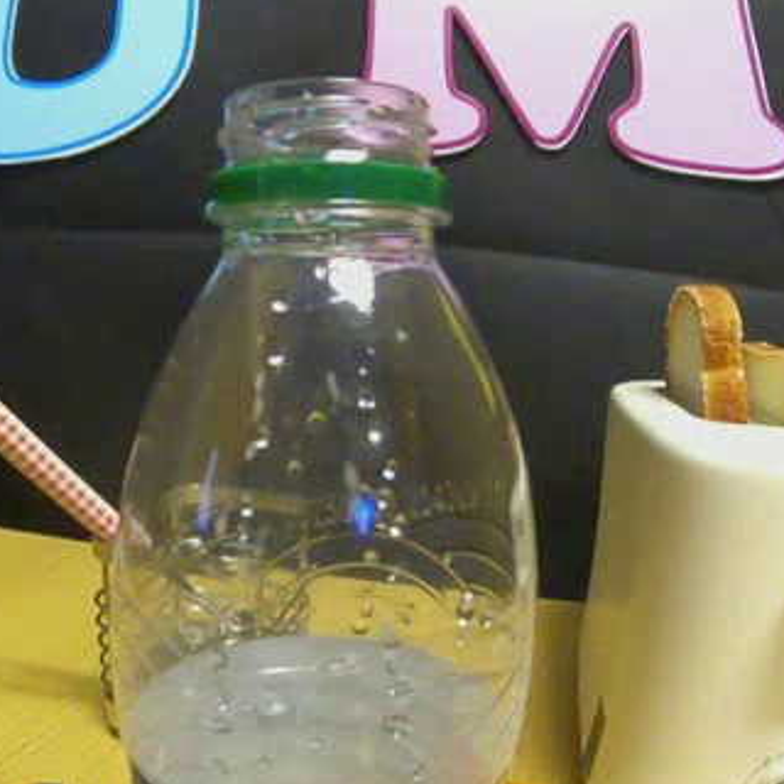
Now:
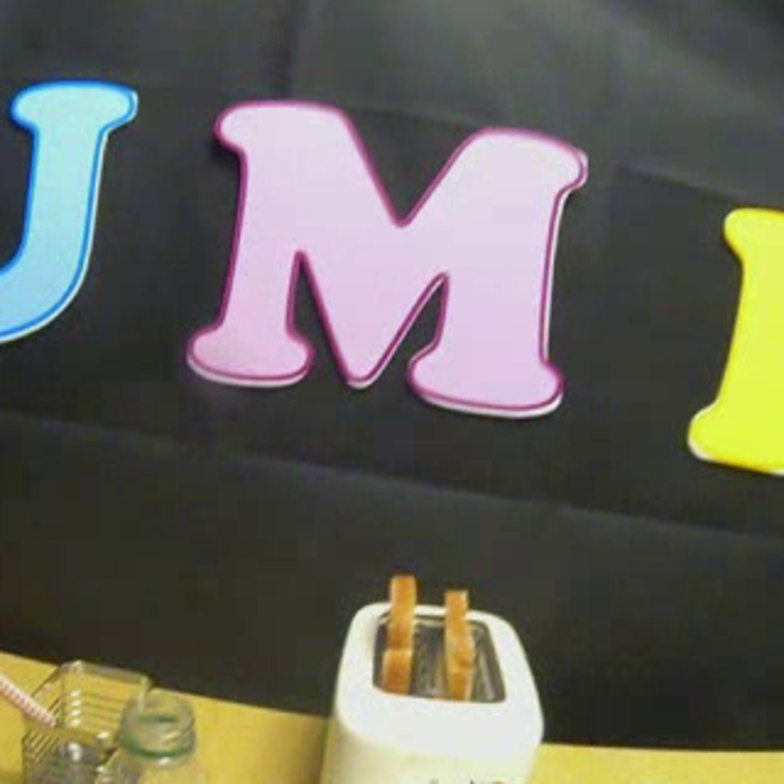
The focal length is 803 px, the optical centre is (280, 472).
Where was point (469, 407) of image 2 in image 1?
[691, 170]
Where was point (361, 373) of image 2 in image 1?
[551, 133]
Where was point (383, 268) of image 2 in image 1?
[554, 20]
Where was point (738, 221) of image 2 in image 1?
out of view
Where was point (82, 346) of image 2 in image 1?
[195, 144]
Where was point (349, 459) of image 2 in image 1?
[549, 246]
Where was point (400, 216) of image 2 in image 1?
out of view
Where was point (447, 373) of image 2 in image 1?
[656, 130]
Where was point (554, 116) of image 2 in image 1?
out of view
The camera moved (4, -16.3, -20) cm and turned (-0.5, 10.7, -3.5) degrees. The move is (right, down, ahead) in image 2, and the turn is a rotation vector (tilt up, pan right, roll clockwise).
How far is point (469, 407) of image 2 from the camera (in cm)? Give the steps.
Match in image 1: (691, 170)
Lens distortion: too large to triangulate
Depth ≈ 73.1 cm
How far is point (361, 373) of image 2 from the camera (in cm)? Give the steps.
Match in image 1: (551, 133)
Lens distortion: too large to triangulate
Depth ≈ 73.4 cm
